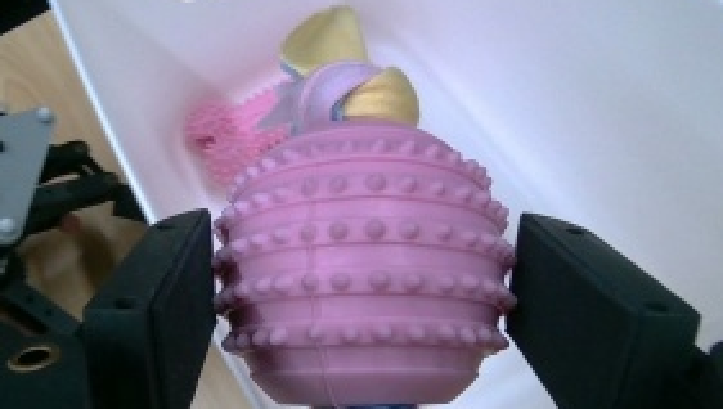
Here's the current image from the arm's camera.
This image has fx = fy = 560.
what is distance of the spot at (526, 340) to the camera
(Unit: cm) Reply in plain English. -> It's about 9.9 centimetres away.
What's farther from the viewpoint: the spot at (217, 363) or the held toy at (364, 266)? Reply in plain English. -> That would be the spot at (217, 363).
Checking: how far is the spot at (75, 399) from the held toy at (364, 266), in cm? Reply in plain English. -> That's roughly 4.2 centimetres.
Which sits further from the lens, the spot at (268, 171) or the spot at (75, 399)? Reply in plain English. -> the spot at (268, 171)
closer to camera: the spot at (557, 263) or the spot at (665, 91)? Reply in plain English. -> That would be the spot at (557, 263).
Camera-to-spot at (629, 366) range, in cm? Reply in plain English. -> About 7.4 centimetres.
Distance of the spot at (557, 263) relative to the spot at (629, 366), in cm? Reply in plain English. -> Around 2.1 centimetres.
